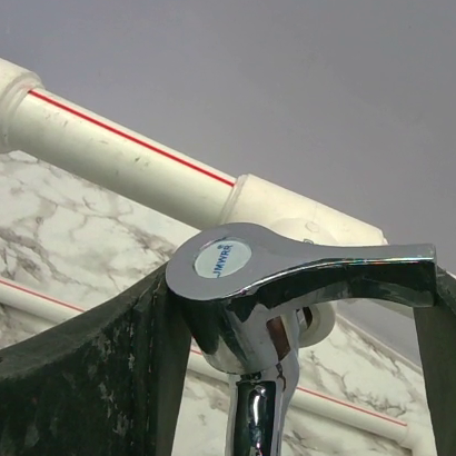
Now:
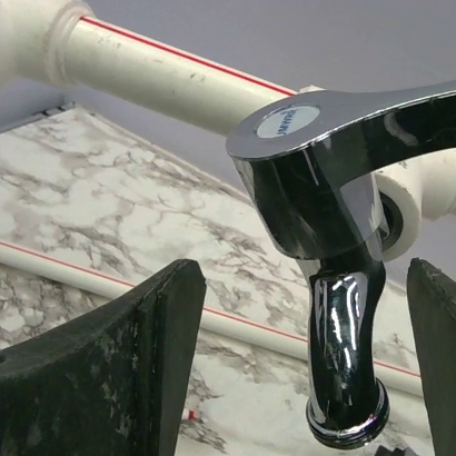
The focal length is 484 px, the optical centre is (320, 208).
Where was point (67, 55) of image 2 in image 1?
[12, 128]
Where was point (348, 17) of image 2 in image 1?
[292, 46]
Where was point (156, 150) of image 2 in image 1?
hidden
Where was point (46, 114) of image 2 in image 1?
out of view
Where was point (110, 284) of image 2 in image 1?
[22, 294]
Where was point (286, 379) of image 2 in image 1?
[202, 394]
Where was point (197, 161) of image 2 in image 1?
hidden
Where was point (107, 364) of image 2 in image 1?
on the gripper
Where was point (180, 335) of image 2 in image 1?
on the gripper
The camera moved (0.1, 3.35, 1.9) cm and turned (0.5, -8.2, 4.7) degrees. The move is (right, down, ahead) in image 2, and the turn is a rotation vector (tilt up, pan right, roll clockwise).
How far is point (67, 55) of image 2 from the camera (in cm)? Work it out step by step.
In image 1: (12, 128)
Lens distortion: too large to triangulate
Depth ≈ 16.2 cm
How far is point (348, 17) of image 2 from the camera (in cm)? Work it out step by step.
In image 1: (292, 46)
Lens distortion: small
Corrected for the turn = (292, 46) rotated by (-0.5, 8.2, -4.7) degrees = (348, 51)
Disparity in y = 51 - 17 = 34 px
Pixels from centre = 51 - 208 = -157 px
Depth = (focal length × move down - pixels from centre × move ahead) / disparity = (484 × 3.35 - (-157) × 1.9) / 34 = (1621.4 - (-298.3)) / 34 = 1919.7 / 34 = 56.5 cm
